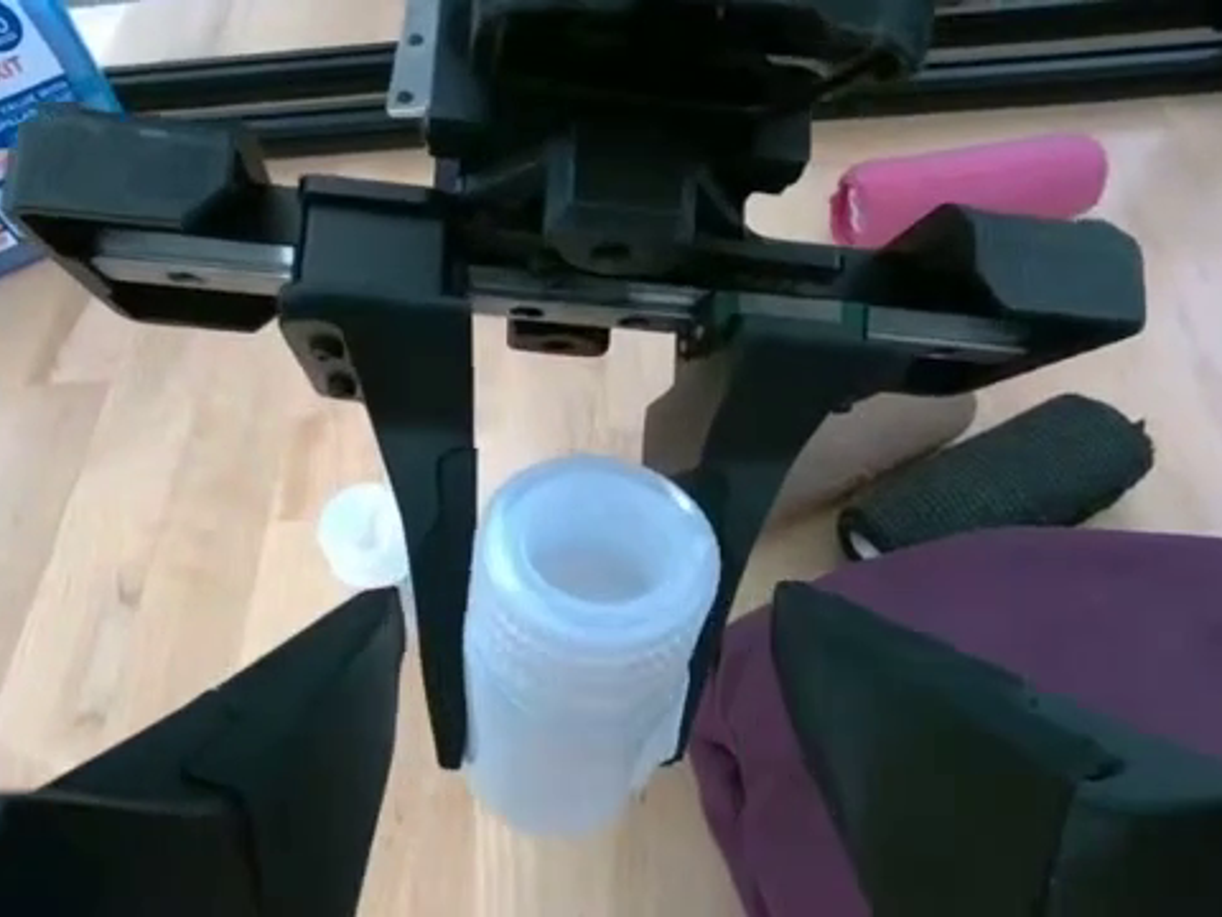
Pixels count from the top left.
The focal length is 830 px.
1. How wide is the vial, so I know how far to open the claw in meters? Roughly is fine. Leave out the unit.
0.03
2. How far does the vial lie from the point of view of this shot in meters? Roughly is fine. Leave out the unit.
0.10
